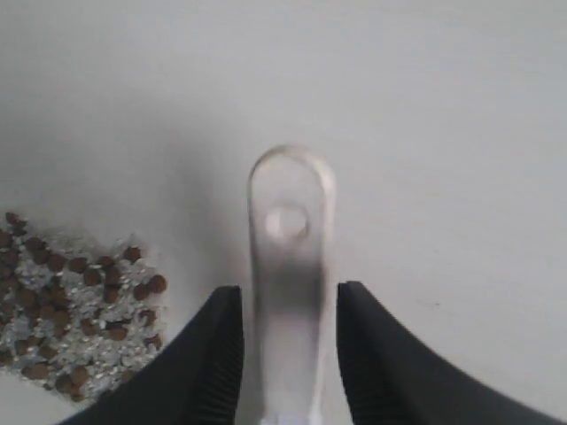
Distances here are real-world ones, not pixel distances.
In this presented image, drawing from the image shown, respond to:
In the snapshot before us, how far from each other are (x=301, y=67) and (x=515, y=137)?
0.276 ft

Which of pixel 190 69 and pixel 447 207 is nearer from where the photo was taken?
pixel 447 207

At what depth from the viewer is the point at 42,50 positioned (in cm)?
21.5

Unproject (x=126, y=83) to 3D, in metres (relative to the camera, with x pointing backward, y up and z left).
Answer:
(-0.202, 0.051, 0.071)

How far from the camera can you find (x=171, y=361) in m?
0.081

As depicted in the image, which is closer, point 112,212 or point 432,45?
point 432,45

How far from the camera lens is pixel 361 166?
0.172 meters

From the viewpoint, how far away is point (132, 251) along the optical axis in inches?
7.92

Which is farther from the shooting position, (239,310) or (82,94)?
(82,94)

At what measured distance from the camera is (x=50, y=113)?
0.214m

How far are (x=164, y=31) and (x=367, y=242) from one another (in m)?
0.128

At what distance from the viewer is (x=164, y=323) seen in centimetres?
19.7

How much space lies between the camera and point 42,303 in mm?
212

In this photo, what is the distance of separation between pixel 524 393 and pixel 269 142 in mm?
134

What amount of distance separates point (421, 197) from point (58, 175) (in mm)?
168

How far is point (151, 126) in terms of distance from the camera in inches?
7.80

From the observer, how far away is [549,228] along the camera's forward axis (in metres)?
0.155

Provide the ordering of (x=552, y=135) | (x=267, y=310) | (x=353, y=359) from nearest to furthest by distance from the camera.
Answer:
(x=353, y=359), (x=552, y=135), (x=267, y=310)

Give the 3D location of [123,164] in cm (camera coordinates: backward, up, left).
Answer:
(-20.3, 1.4, 7.3)

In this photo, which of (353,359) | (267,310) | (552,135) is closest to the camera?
(353,359)

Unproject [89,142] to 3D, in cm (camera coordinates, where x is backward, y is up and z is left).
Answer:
(-20.8, 2.5, 9.1)

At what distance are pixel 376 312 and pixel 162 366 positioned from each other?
0.154 feet

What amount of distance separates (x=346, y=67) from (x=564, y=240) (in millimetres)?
101
